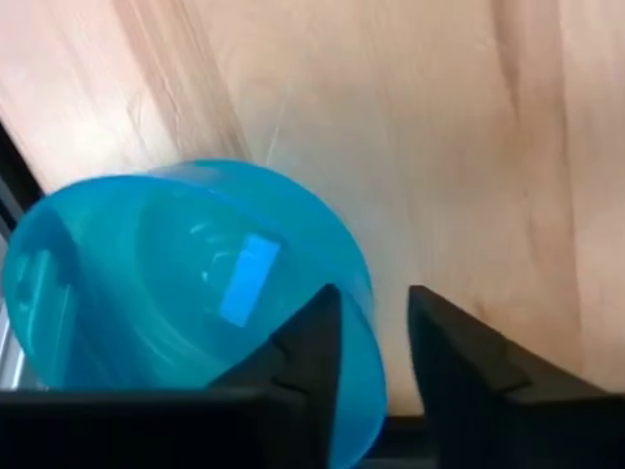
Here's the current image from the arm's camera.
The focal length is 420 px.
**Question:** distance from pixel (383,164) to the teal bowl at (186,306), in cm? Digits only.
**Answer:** 9.5

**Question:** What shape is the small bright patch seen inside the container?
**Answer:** Roughly a rectangle

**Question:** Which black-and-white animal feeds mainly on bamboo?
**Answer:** The giant panda feeds mainly on bamboo.

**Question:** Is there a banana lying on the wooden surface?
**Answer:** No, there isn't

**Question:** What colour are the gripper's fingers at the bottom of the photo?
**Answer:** The gripper's fingers are black.

